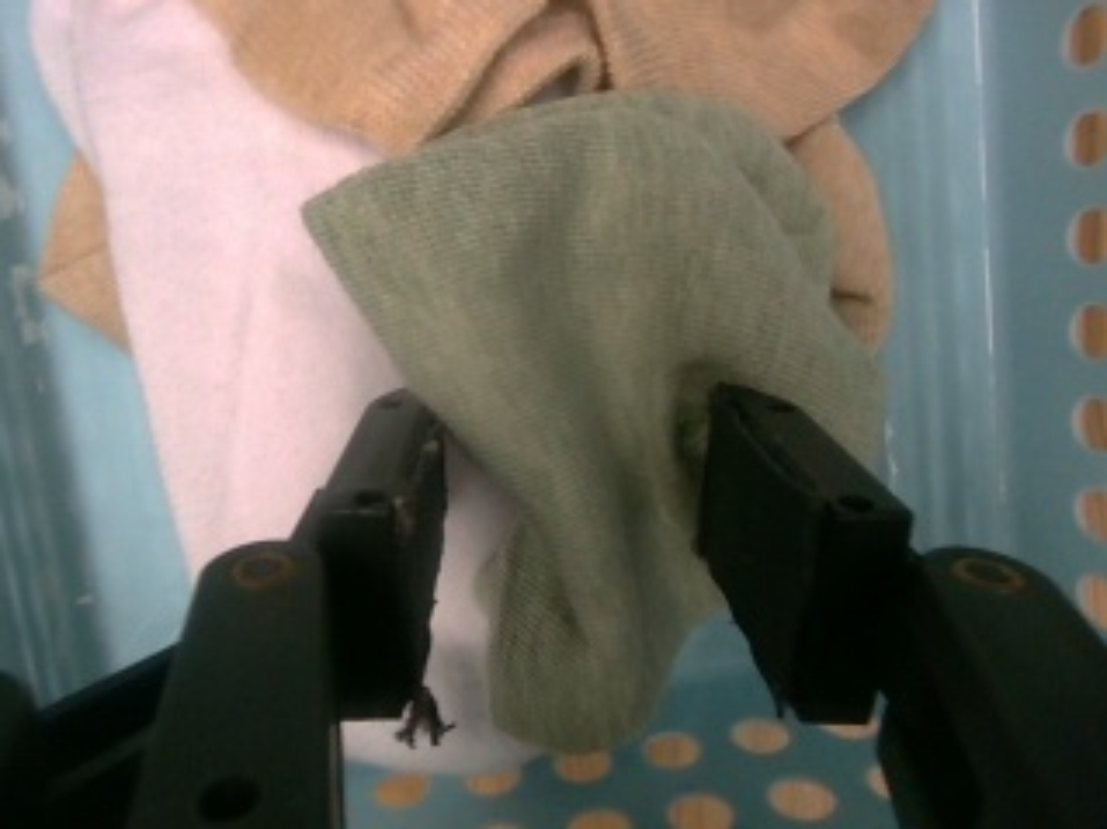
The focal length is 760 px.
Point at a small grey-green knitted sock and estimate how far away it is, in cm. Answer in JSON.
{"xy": [581, 258], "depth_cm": 9.4}
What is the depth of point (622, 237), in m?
0.095
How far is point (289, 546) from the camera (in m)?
0.072
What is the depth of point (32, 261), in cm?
13.1
